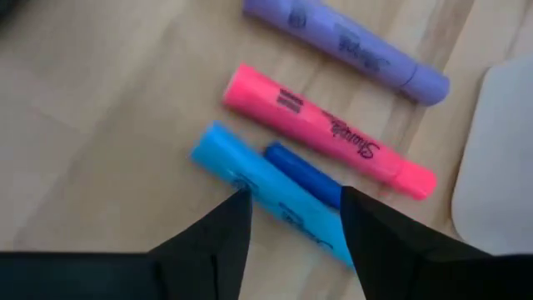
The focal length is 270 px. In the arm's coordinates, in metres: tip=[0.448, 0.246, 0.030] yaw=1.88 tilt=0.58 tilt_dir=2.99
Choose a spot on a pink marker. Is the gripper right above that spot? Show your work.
Pink marker: pixel (329, 134)
Where the gripper would land: (293, 198)
Offset right in the picture ≈ 0.016 m
Offset up in the picture ≈ 0.027 m
Picture right, in the arm's axes = (cos(yaw), sin(yaw)) = (cos(1.88), sin(1.88)) = (-0.304, 0.953)
Picture up, in the arm's axes = (-sin(yaw), cos(yaw)) = (-0.953, -0.304)
Move = offset right * picture right + offset up * picture up = 0.016 * (-0.304, 0.953) + 0.027 * (-0.953, -0.304) = (-0.031, 0.007) m
New position = tip + move = (0.448, 0.246) + (-0.031, 0.007) = (0.417, 0.253) m
Distance to move = sqrt((-0.031)^2 + 0.007^2) = 0.032 m
Lined up (within 0.02 m)? 0.032 >= 0.02, so no
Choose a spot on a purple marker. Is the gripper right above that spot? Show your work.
Purple marker: pixel (350, 47)
Where the gripper would land: (293, 198)
Offset right in the picture ≈ 0.026 m
Offset up in the picture ≈ 0.069 m
Picture right, in the arm's axes = (cos(yaw), sin(yaw)) = (cos(1.88), sin(1.88)) = (-0.304, 0.953)
Picture up, in the arm's axes = (-sin(yaw), cos(yaw)) = (-0.953, -0.304)
Move = offset right * picture right + offset up * picture up = 0.026 * (-0.304, 0.953) + 0.069 * (-0.953, -0.304) = (-0.074, 0.004) m
New position = tip + move = (0.448, 0.246) + (-0.074, 0.004) = (0.374, 0.250) m
Distance to move = sqrt((-0.074)^2 + 0.004^2) = 0.074 m
Lined up (within 0.02 m)? 0.074 >= 0.02, so no
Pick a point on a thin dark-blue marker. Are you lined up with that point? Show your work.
Thin dark-blue marker: pixel (304, 176)
Where the gripper would land: (293, 198)
Offset right in the picture ≈ 0.006 m
Offset up in the picture ≈ 0.010 m
Picture right, in the arm's axes = (cos(yaw), sin(yaw)) = (cos(1.88), sin(1.88)) = (-0.304, 0.953)
Picture up, in the arm's axes = (-sin(yaw), cos(yaw)) = (-0.953, -0.304)
Move = offset right * picture right + offset up * picture up = 0.006 * (-0.304, 0.953) + 0.010 * (-0.953, -0.304) = (-0.011, 0.003) m
New position = tip + move = (0.448, 0.246) + (-0.011, 0.003) = (0.437, 0.249) m
Distance to move = sqrt((-0.011)^2 + 0.003^2) = 0.011 m
Lined up (within 0.02 m)? 0.011 < 0.02, so yes
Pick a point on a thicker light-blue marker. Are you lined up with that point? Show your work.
Thicker light-blue marker: pixel (266, 192)
Where the gripper would land: (293, 198)
Offset right in the picture ≈ -0.012 m
Offset up in the picture ≈ 0.003 m
Picture right, in the arm's axes = (cos(yaw), sin(yaw)) = (cos(1.88), sin(1.88)) = (-0.304, 0.953)
Picture up, in the arm's axes = (-sin(yaw), cos(yaw)) = (-0.953, -0.304)
Move = offset right * picture right + offset up * picture up = -0.012 * (-0.304, 0.953) + 0.003 * (-0.953, -0.304) = (0.001, -0.012) m
New position = tip + move = (0.448, 0.246) + (0.001, -0.012) = (0.449, 0.234) m
Distance to move = sqrt(0.001^2 + (-0.012)^2) = 0.012 m
Lined up (within 0.02 m)? 0.012 < 0.02, so yes
